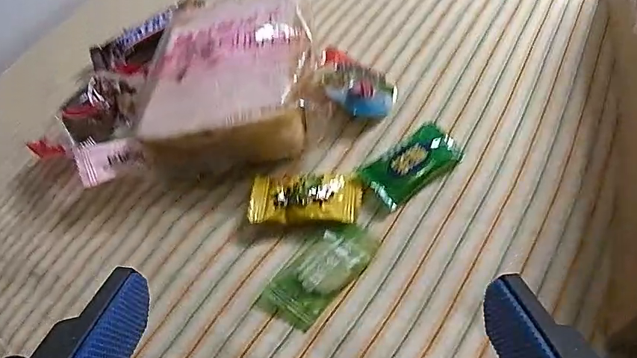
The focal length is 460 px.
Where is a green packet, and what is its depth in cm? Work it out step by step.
Position in the image: (303, 287)
Opposite edges: (278, 315), (360, 228)
Apparent size = sqrt((360 - 278)**2 + (315 - 228)**2) = 120 px
Real size ~ 4.9 cm
Depth = focal length * real size / apparent size = 460 * 4.9 / 120 = 18.8 cm
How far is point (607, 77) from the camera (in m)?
0.209
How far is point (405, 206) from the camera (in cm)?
19.2
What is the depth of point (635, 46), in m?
0.149
